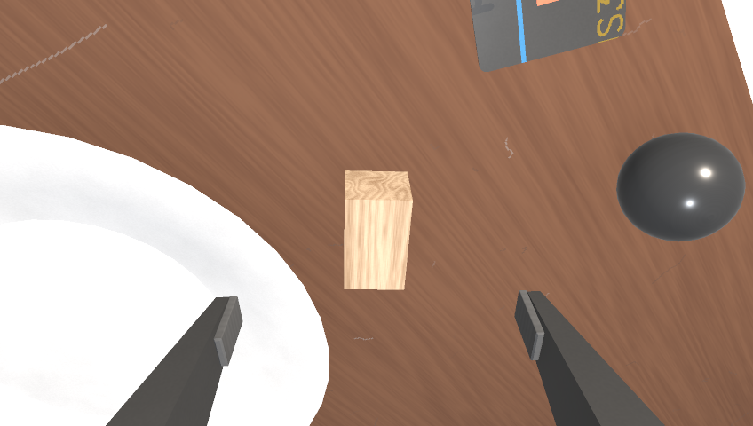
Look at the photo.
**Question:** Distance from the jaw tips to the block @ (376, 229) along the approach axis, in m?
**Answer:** around 0.050m

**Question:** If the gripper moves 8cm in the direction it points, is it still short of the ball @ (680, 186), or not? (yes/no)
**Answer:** no

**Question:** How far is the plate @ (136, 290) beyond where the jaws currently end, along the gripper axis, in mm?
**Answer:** around 68mm

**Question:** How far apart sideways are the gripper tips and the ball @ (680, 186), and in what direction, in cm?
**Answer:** right: 10.8cm

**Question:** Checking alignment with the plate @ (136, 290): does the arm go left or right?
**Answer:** left

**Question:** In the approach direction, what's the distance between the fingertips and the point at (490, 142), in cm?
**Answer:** around 7.4cm

